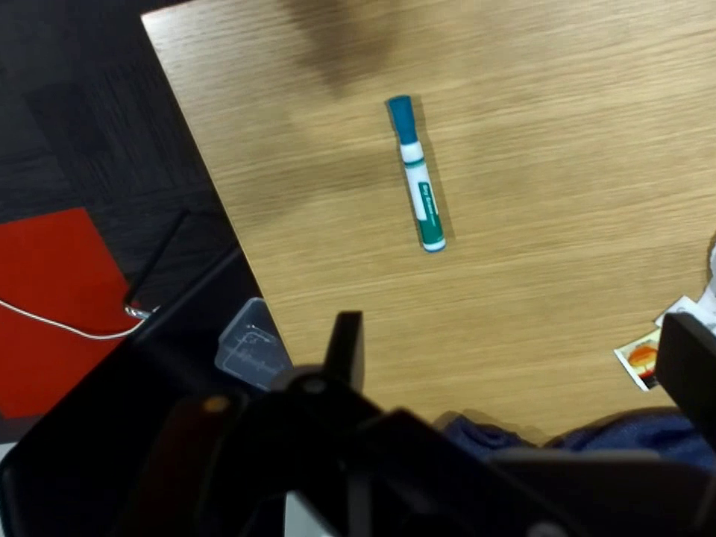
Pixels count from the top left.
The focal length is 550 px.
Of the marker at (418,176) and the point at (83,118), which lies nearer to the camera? marker at (418,176)
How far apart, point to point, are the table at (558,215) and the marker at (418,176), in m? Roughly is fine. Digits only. 0.13
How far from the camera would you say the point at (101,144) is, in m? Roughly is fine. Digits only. 1.32
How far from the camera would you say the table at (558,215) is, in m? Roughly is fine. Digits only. 0.47
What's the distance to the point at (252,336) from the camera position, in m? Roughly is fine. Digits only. 0.88
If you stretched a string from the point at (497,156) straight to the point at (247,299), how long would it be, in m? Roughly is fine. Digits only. 0.63
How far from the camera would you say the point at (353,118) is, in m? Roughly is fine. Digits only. 0.44
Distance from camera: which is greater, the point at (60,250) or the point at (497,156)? point at (60,250)
